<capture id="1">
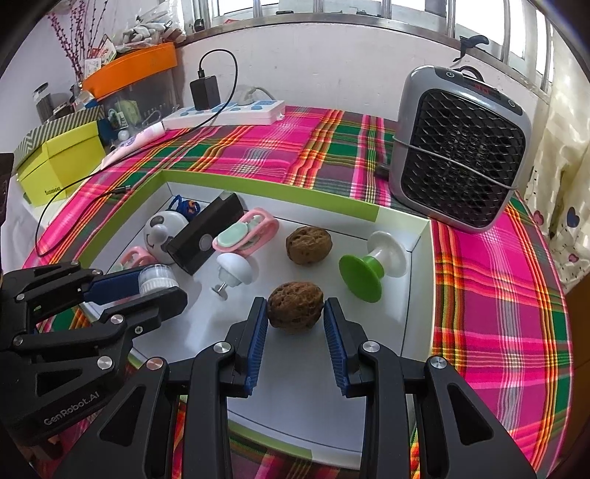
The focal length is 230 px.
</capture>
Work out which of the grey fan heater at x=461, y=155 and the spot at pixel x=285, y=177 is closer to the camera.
The grey fan heater at x=461, y=155
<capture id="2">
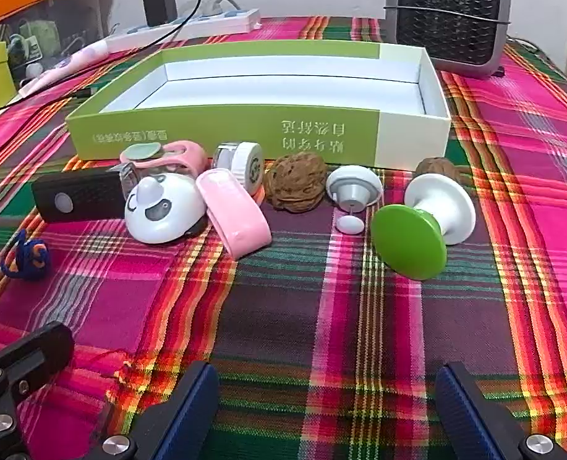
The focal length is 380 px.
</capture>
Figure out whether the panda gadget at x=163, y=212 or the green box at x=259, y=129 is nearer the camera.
The panda gadget
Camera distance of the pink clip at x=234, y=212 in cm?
15.0 cm
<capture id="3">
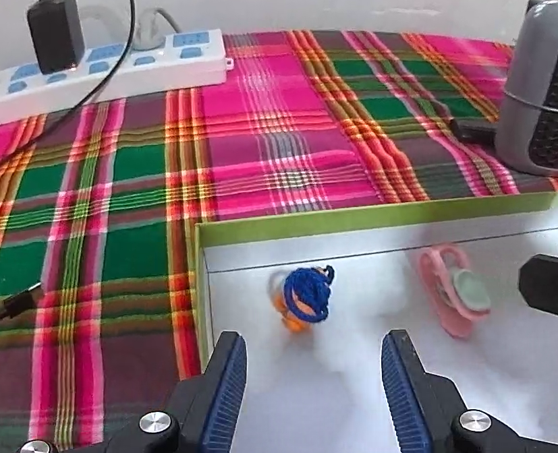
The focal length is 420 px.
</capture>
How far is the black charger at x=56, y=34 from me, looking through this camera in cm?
29.0 cm
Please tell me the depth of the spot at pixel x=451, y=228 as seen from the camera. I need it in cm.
20.9 cm
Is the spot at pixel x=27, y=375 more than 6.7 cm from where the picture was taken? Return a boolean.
True
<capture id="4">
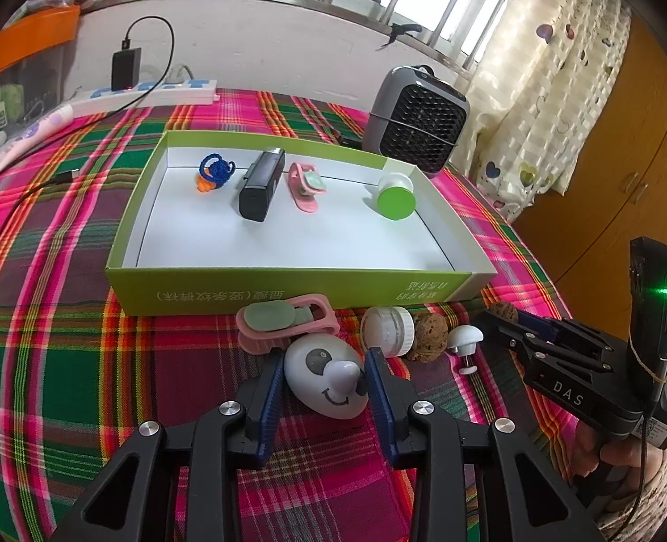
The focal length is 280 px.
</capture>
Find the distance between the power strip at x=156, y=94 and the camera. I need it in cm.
26.4 cm
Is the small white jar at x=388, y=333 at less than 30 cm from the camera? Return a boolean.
True
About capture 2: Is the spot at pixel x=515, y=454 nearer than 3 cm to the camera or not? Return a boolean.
False
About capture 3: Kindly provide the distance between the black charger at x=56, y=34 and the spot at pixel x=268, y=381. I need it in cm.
31.9 cm
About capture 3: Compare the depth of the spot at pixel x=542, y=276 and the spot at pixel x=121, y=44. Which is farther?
The spot at pixel x=121, y=44
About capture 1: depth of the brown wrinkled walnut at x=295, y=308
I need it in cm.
10.7 cm
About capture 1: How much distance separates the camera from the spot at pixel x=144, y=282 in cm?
11.3 cm
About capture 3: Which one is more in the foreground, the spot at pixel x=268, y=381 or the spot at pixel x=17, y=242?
The spot at pixel x=268, y=381
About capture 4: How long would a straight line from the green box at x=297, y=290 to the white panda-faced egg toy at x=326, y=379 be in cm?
4.4 cm
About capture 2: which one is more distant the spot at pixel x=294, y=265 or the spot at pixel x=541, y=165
The spot at pixel x=541, y=165
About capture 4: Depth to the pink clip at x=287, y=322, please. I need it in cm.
11.6 cm
